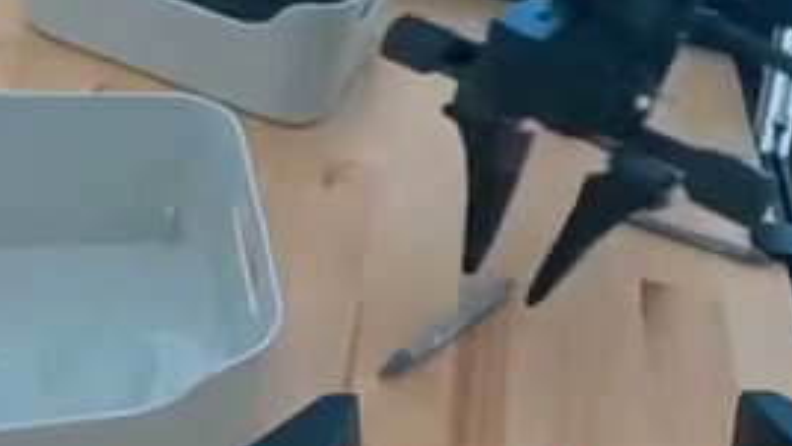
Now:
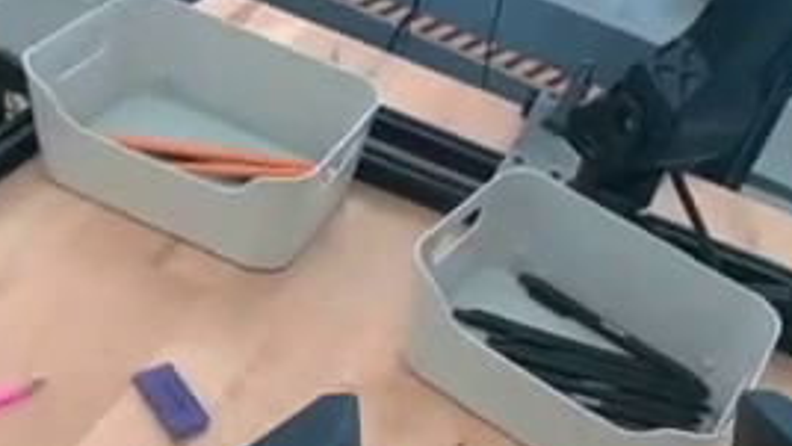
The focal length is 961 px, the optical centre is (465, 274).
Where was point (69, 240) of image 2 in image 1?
out of view
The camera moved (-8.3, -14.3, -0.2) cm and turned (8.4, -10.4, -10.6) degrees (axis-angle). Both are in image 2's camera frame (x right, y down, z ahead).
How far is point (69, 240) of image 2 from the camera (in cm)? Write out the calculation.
In image 1: out of view, so can't triangulate
Estimated depth ~ 58.1 cm
